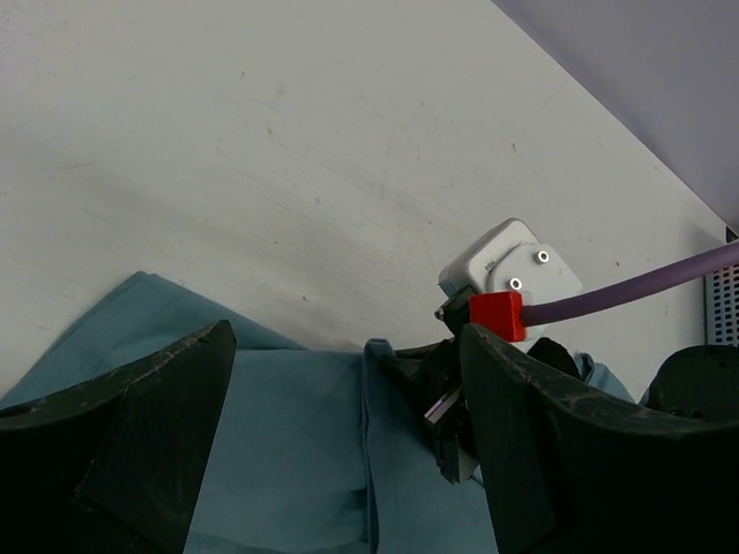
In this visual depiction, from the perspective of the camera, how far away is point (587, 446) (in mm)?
65

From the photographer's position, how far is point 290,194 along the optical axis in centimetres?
35.5

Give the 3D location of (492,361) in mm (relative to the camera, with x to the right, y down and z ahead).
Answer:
(33, 20, 112)

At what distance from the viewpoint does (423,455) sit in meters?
0.338

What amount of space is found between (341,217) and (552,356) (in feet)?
0.642

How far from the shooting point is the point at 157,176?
0.308 meters

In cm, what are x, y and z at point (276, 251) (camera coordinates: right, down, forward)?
(-6.3, -2.3, 34.0)

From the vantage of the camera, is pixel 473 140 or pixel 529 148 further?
pixel 529 148

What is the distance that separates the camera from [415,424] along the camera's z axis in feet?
1.092

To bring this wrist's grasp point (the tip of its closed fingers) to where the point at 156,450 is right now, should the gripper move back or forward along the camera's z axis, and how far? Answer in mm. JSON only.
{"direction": "back", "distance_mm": 52}

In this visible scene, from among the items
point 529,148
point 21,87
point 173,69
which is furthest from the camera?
point 529,148

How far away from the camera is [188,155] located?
1.053ft

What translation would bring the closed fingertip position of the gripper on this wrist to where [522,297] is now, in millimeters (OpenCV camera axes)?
(69, -10, 30)

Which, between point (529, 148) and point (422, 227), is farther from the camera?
point (529, 148)

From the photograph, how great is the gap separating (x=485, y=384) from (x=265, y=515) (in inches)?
8.83

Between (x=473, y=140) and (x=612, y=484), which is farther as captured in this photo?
(x=473, y=140)

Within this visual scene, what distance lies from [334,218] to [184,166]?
11.9 centimetres

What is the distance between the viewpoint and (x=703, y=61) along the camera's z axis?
0.535 metres

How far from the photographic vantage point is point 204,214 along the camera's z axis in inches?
12.55

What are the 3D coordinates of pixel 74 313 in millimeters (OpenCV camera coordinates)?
(-171, 19, 269)

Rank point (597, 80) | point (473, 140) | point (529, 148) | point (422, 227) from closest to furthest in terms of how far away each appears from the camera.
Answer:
1. point (422, 227)
2. point (473, 140)
3. point (529, 148)
4. point (597, 80)

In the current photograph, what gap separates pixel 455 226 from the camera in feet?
1.428

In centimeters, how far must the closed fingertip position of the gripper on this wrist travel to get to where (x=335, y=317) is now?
20.5

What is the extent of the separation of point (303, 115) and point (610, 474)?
363 mm

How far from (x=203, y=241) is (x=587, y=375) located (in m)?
0.409

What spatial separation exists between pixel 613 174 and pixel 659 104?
11.6cm

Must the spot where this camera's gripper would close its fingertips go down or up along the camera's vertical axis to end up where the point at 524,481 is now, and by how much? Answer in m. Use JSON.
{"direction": "down", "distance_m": 0.023}
